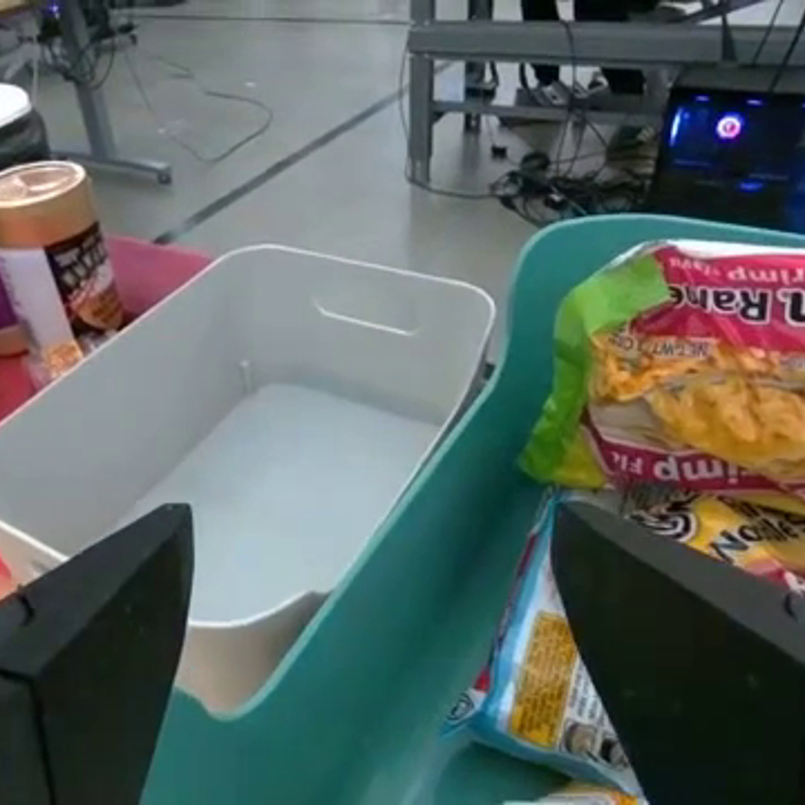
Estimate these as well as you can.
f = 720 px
the tan-lidded jar at (32,200) in-plane TCP correction (inches; count right and up as positive) ... [-5.6, 1.0]
forward gap from the gripper tips along the gripper's axis to the tan-lidded jar at (32,200) (inches) ... 10.6
the white container at (264,405) L/R of the gripper ... left
